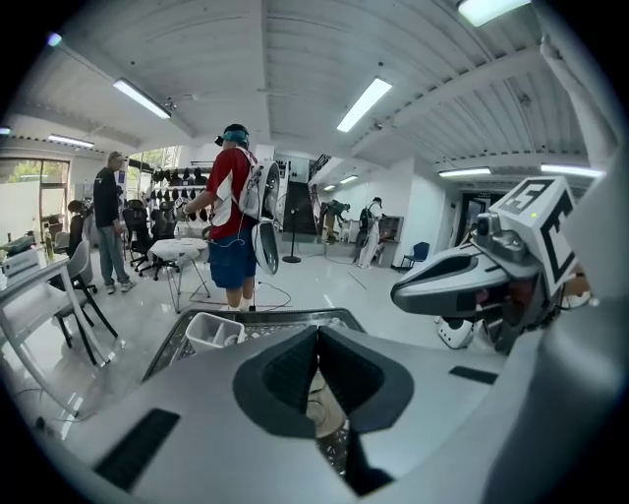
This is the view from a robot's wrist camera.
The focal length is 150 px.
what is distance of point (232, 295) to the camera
108 centimeters
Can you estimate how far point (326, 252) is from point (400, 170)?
273 centimeters
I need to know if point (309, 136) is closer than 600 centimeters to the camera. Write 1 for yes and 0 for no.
1
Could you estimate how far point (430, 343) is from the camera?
111 centimeters
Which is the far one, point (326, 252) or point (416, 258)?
point (326, 252)
